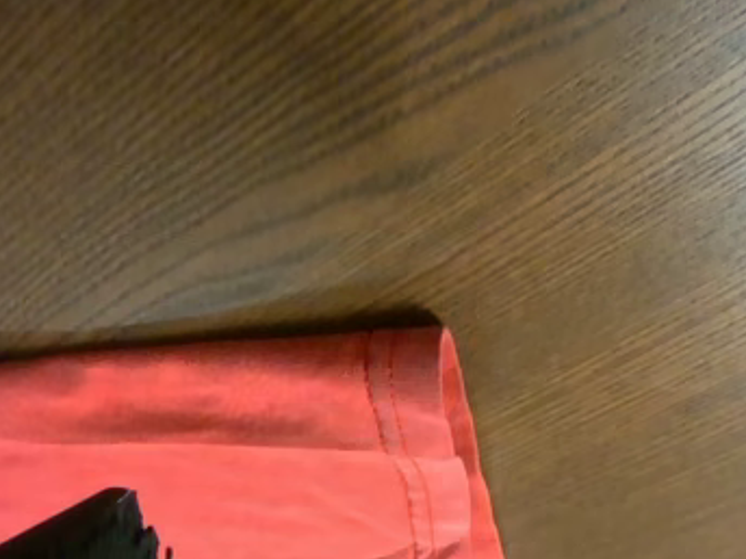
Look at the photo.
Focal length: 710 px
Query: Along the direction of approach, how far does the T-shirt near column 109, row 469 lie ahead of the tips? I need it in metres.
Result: 0.094
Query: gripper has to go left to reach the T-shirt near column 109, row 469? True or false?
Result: True
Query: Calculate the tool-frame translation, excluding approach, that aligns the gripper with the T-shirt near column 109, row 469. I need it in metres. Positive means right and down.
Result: [-0.110, 0.071]
